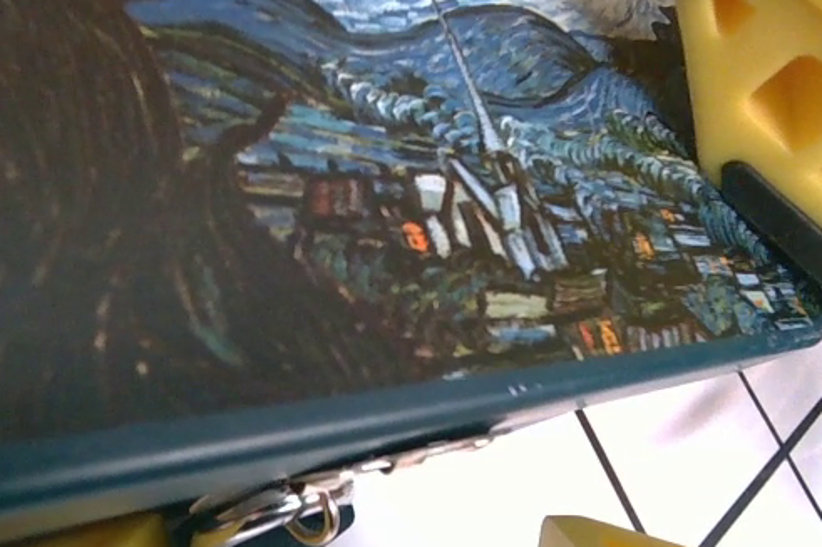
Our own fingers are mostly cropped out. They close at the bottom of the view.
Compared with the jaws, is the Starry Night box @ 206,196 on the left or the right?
Left.
